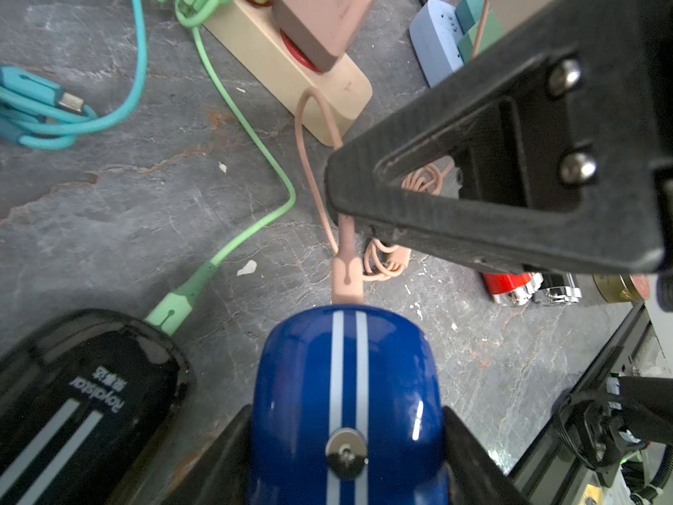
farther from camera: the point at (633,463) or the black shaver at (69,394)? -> The point at (633,463).
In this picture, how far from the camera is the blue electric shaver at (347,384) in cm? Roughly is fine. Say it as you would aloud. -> Seven centimetres.
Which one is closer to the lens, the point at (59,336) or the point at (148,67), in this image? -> The point at (59,336).
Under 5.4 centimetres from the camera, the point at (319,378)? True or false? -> False.
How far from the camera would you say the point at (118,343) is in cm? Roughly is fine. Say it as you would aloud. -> Ten centimetres.
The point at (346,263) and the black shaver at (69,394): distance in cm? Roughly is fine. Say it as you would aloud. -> Nine centimetres.
